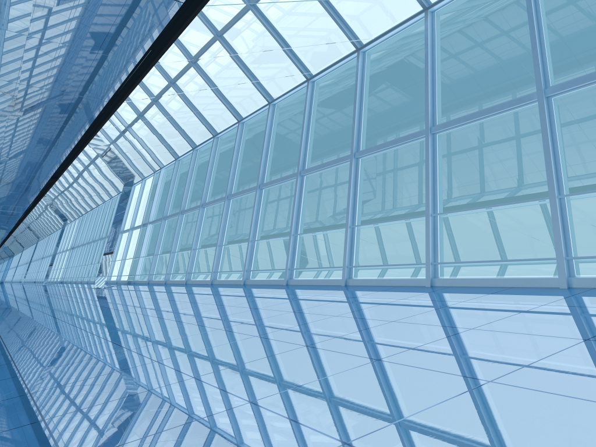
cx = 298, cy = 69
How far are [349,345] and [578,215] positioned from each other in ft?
196

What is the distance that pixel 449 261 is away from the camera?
47.7 m

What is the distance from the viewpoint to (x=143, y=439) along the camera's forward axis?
259cm

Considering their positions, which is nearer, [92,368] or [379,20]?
[92,368]

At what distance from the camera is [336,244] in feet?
131

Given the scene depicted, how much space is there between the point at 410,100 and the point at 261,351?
5016 cm

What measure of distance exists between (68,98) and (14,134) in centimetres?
322

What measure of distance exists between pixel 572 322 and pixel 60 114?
345 inches

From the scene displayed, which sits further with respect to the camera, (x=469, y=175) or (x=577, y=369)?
(x=469, y=175)

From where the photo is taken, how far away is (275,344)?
4.49 metres

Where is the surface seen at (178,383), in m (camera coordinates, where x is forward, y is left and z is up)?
(3.61, 0.87, -2.30)

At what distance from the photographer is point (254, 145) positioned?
39259 millimetres

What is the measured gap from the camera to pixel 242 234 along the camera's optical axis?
33681 millimetres

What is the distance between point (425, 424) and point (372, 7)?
614 centimetres

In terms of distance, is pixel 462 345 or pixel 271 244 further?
pixel 271 244

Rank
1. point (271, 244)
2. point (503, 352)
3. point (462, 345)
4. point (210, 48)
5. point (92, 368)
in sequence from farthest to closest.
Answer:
point (271, 244) → point (210, 48) → point (92, 368) → point (462, 345) → point (503, 352)

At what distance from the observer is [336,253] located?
39.8 metres

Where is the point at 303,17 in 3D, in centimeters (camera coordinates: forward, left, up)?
(723, -8, 77)

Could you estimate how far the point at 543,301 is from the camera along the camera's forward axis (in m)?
4.75

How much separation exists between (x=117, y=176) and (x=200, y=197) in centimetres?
1609

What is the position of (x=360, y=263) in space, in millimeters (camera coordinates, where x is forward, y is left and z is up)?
(41496, -5269, -16337)

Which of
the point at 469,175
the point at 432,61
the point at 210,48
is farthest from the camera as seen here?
the point at 469,175

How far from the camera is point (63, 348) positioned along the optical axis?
5.89 m
